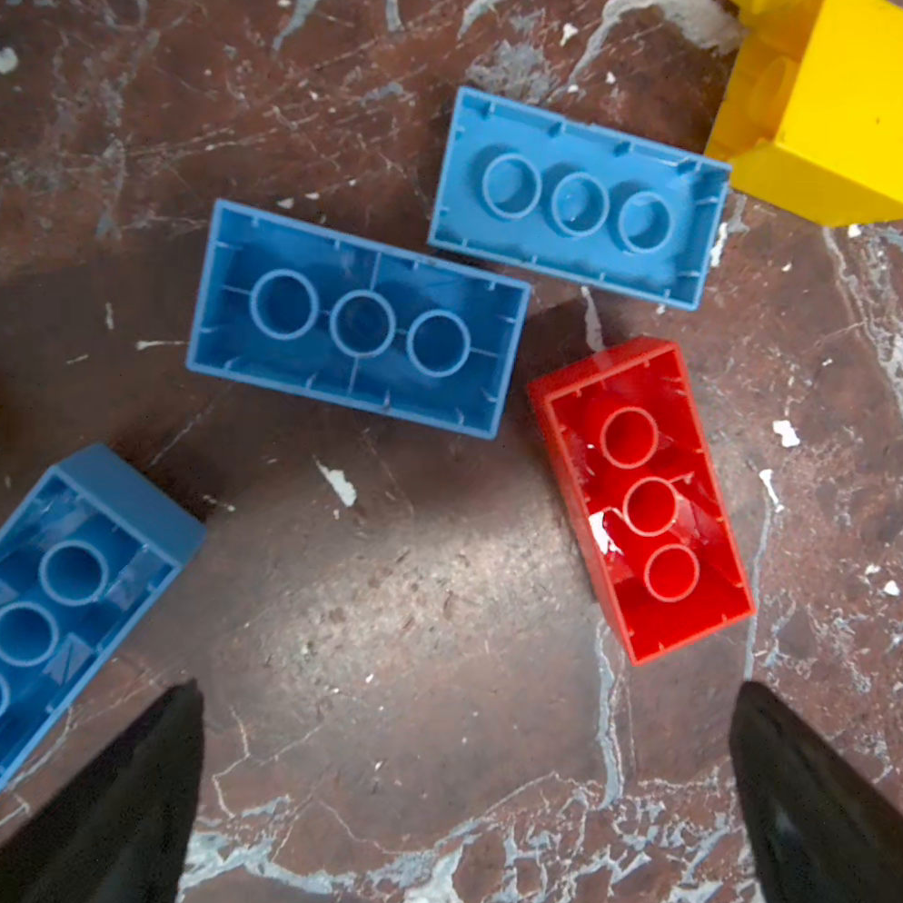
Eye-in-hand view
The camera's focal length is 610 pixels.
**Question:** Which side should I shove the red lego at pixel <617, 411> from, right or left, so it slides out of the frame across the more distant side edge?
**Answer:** right

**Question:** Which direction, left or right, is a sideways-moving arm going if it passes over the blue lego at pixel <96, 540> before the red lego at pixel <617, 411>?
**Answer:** right

